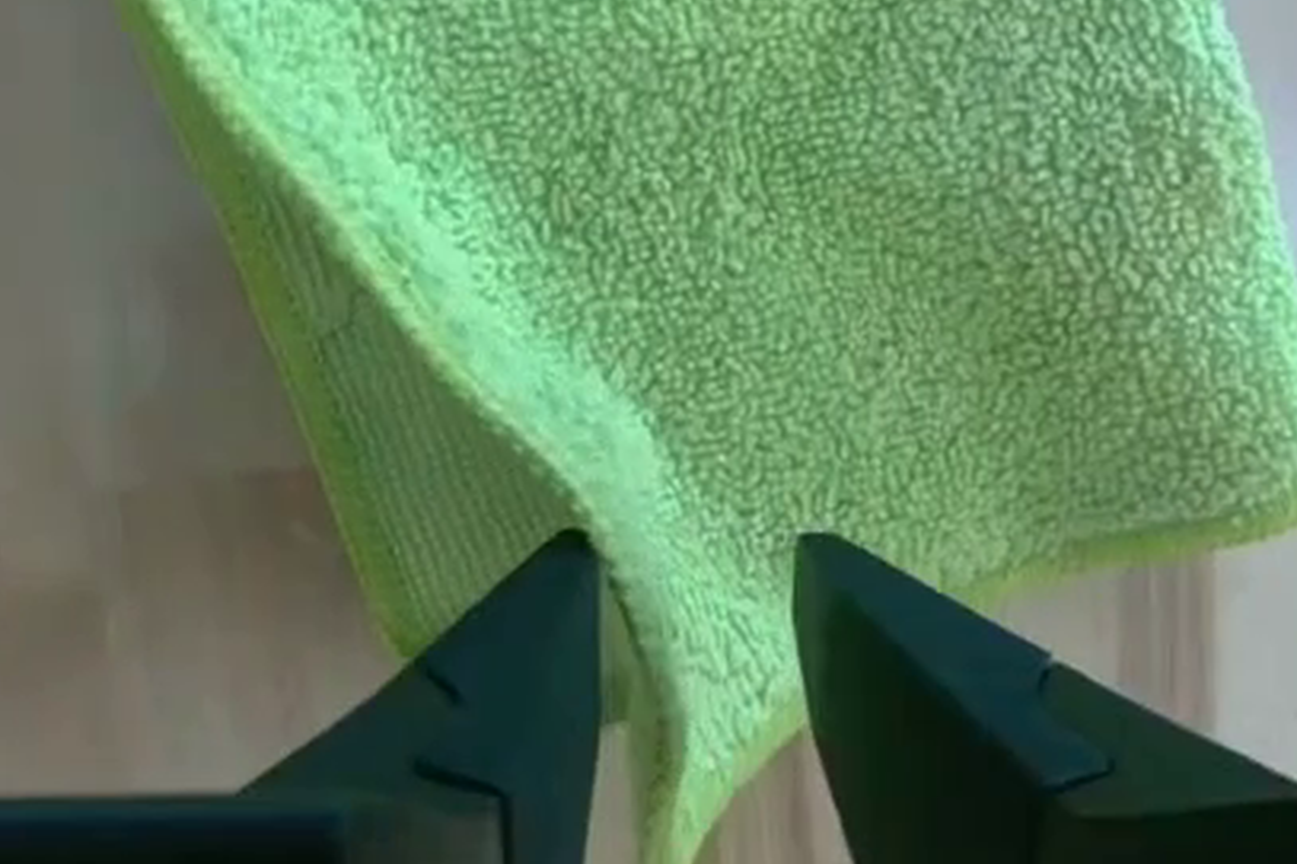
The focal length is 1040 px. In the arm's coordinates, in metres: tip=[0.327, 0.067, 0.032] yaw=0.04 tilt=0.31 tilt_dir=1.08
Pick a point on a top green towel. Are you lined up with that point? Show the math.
Top green towel: pixel (718, 132)
Going straight down, the gripper lands at: (668, 518)
Offset right in the picture ≈ 0.007 m
Offset up in the picture ≈ 0.051 m
Picture right, in the arm's axes = (cos(yaw), sin(yaw)) = (cos(0.04), sin(0.04)) = (0.999, 0.040)
Picture up, in the arm's axes = (-sin(yaw), cos(yaw)) = (-0.040, 0.999)
Move = offset right × picture right + offset up × picture up = 0.007 × (0.999, 0.040) + 0.051 × (-0.040, 0.999) = (0.005, 0.051) m
Target = tip + move = (0.327, 0.067) + (0.005, 0.051) = (0.332, 0.118) m
Distance to move = √(0.005² + 0.051²) = 0.051 m
Lined up (within 0.02 m)? 0.051 ≥ 0.02, so no
